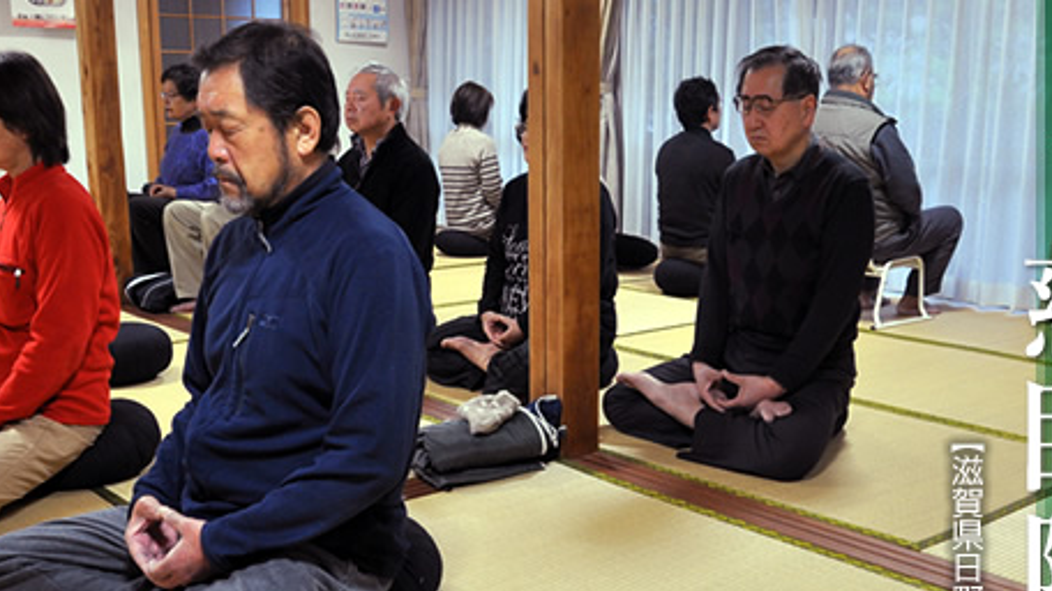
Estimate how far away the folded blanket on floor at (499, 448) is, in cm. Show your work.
Edge pixels: (412, 461), (564, 431)
True size ≈ 39.6 cm
Size in the image = √((564 - 412)² + (461 - 431)²) = 155 px
Focal length ≈ 1170 px
Depth = focal length · true size / size in the image = 1170 · 39.6 / 155 = 298.9 cm
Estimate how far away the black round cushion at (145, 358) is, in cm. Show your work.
Edge pixels: (134, 321), (134, 386)
True size ≈ 22.3 cm
Size in the image = 386 - 321 = 65 px
Depth = focal length · true size / size in the image = 1170 · 22.3 / 65 = 401.4 cm
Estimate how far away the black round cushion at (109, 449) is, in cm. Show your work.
Edge pixels: (127, 398), (44, 495)
True size ≈ 31.1 cm
Size in the image = √((127 - 44)² + (495 - 398)²) = 128 px
Depth = focal length · true size / size in the image = 1170 · 31.1 / 128 = 284.3 cm
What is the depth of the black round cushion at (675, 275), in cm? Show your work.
Edge pixels: (653, 276), (703, 276)
True size ≈ 25.1 cm
Size in the image = 703 - 653 = 50 px
Depth = focal length · true size / size in the image = 1170 · 25.1 / 50 = 587.3 cm
